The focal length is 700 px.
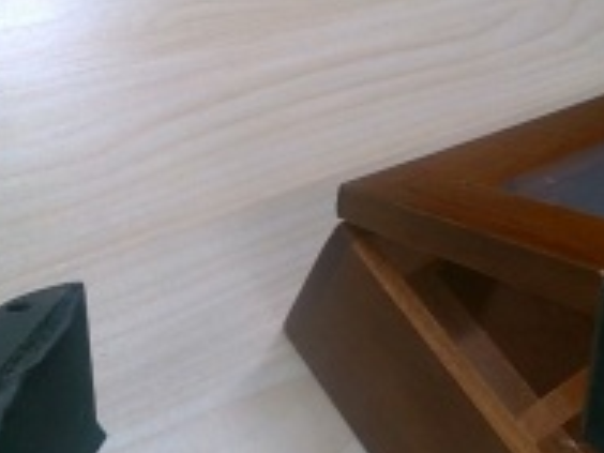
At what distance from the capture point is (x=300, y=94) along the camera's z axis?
293mm

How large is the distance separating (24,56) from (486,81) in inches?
8.15

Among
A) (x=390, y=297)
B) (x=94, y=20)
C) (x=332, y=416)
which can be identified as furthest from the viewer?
(x=94, y=20)

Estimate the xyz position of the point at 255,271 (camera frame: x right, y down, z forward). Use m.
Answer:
(-0.016, 0.015, 0.229)

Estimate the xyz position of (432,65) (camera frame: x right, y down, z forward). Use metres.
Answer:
(0.060, -0.074, 0.334)

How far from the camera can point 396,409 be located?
0.605 ft

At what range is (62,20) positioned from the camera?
27.8 cm

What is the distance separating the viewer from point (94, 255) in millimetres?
215

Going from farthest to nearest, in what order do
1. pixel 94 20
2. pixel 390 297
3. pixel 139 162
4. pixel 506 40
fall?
1. pixel 506 40
2. pixel 94 20
3. pixel 139 162
4. pixel 390 297

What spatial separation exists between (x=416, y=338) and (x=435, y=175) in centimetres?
4.5

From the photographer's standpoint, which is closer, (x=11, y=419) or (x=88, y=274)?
(x=11, y=419)

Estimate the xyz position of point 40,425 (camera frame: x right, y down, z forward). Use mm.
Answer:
(-30, 22, 76)

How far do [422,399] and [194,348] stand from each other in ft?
0.227

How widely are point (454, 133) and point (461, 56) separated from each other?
0.058 meters

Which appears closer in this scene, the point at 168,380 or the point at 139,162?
the point at 168,380

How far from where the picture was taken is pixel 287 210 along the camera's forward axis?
9.85 inches

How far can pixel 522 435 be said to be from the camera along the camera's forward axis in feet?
0.526

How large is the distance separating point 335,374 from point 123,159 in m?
0.106

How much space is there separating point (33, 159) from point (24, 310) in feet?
0.525

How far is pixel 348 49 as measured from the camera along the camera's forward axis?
323mm

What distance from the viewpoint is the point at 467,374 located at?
0.167 meters

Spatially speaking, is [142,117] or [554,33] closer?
[142,117]

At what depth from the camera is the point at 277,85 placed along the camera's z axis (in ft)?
0.959
